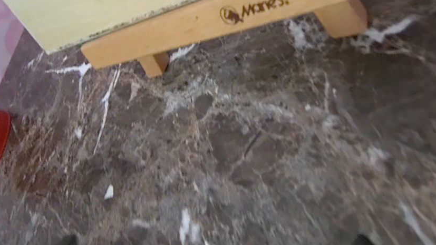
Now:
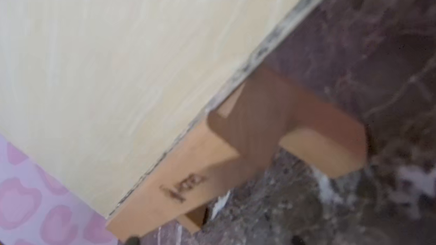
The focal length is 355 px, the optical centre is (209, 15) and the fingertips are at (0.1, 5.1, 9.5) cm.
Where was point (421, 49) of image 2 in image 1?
out of view
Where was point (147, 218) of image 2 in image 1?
[168, 38]
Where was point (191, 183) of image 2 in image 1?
[266, 6]
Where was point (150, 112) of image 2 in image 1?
out of view
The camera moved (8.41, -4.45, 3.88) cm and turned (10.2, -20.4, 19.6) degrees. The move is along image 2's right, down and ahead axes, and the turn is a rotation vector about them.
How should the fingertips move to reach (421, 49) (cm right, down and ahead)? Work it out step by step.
In image 1: out of view, so can't triangulate
Depth by eye ≈ 10.8 cm
Right of the camera = (x - centre x) * depth / focal length = (421 - 209) * 10.8 / 355 = 6.4 cm
Down from the camera = (y - centre y) * depth / focal length = (49 - 15) * 10.8 / 355 = 1.0 cm
Offset = (right, down, depth) - fingertips = (6.4, 1.0, 10.8) - (0.1, 5.1, 9.5) = (6.3, -4.1, 1.3) cm
Between the fingers? no
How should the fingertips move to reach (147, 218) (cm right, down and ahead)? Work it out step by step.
In image 1: (168, 38)
Lens distortion: small
With the camera's turn undone = (168, 38) rotated by (-10.2, 20.4, -19.6) degrees = (317, 95)
Shift in x = 317 - 147 = 170 px
Pixels from centre = 317 - 209 = 108 px
Depth = (focal length * move right - pixels from centre * move ahead) / shift = (355 * 8.41 - 108 * 3.88) / 170 = (2985.55 - 419.04) / 170 = 2566.51 / 170 = 15.1 cm
Right of the camera ≈ -2.6 cm
Down from the camera ≈ 8.1 cm
Offset = (right, down, depth) - fingertips = (-2.6, 8.1, 15.1) - (0.1, 5.1, 9.5) = (-2.7, 3.0, 5.6) cm
Between the fingers? no
